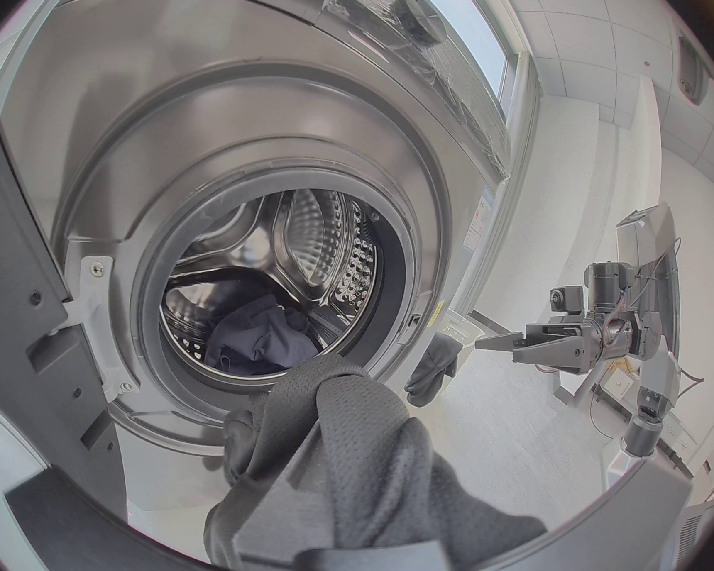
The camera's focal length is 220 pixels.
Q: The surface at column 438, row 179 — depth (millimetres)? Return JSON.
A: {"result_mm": 231}
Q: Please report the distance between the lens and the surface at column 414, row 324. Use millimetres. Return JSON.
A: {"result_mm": 354}
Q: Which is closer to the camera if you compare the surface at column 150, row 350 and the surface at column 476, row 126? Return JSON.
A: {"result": "surface at column 150, row 350"}
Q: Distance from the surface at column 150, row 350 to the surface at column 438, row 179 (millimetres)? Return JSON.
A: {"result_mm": 331}
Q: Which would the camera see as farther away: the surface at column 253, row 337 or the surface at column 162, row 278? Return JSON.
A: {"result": "surface at column 253, row 337"}
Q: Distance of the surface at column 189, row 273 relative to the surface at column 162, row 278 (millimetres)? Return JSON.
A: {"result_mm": 320}
